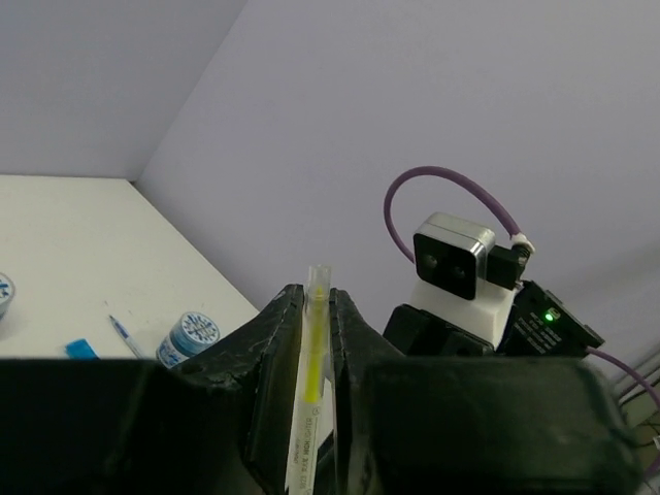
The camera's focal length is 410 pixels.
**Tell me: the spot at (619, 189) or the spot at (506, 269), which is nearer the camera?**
the spot at (506, 269)

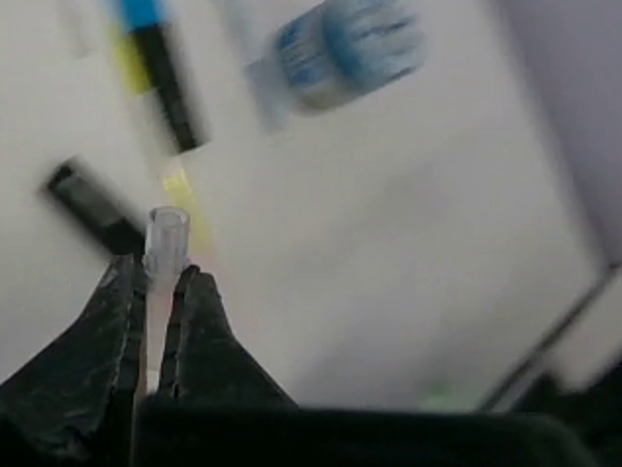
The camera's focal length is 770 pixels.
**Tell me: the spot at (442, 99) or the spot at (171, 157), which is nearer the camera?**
the spot at (171, 157)

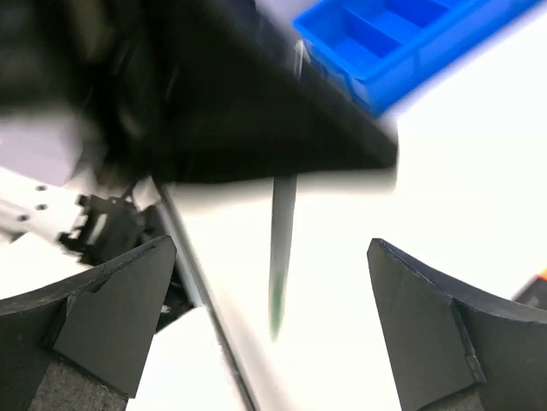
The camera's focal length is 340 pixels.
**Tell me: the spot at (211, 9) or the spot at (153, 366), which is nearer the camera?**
the spot at (211, 9)

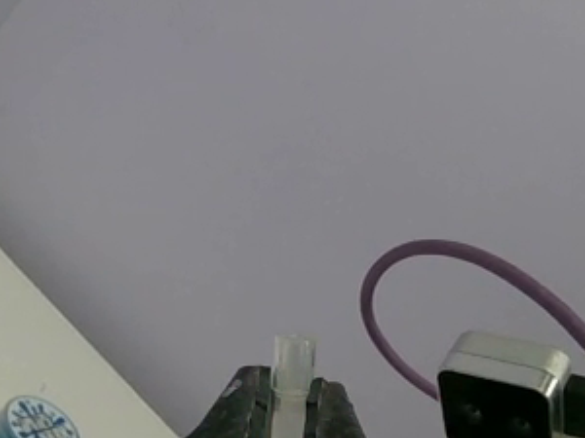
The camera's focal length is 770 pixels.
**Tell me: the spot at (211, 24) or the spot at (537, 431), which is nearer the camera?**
the spot at (537, 431)

